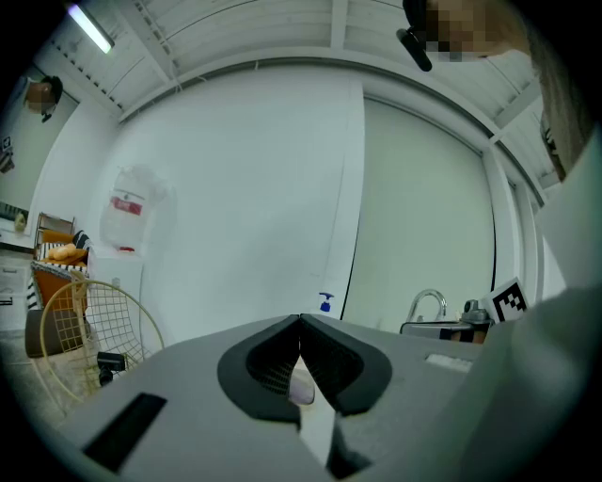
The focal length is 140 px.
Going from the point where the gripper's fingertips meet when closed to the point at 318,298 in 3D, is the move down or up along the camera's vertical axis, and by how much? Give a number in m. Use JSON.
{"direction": "down", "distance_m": 0.137}

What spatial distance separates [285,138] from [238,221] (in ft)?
1.604

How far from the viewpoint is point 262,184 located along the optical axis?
1.975 feet

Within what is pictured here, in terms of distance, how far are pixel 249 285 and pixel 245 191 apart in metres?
0.412

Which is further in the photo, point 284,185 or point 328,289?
point 284,185

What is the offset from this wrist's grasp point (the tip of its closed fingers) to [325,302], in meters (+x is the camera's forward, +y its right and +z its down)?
(0.326, 0.073, 0.147)

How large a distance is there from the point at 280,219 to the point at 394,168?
0.797 meters

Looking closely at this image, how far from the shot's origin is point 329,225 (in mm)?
552

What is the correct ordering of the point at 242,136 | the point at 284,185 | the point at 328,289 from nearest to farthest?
the point at 328,289 < the point at 284,185 < the point at 242,136

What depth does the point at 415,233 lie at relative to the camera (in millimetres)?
688

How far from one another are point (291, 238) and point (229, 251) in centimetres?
26.7

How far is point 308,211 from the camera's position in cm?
56.7

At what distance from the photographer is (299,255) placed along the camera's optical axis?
54.1 centimetres

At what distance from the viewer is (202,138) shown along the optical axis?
699 mm

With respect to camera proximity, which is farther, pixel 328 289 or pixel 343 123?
pixel 343 123

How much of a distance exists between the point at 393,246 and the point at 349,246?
0.344 m

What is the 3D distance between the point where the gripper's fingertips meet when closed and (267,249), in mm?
465

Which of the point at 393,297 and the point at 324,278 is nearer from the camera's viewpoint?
the point at 324,278

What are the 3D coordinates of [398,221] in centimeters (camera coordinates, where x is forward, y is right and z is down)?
(70.3, 54.6, -11.0)

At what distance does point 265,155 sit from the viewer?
2.063ft

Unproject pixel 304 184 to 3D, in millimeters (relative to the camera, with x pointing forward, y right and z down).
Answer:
(588, 14, -247)

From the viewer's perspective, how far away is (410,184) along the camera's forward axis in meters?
0.734

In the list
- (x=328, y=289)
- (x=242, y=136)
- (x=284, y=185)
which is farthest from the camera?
(x=242, y=136)

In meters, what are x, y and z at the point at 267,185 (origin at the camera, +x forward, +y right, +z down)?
(0.599, -0.148, -0.246)

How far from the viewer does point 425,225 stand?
0.692m

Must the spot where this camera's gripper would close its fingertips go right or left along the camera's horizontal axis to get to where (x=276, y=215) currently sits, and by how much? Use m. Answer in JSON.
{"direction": "left", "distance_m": 0.111}

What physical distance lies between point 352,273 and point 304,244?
0.310 metres
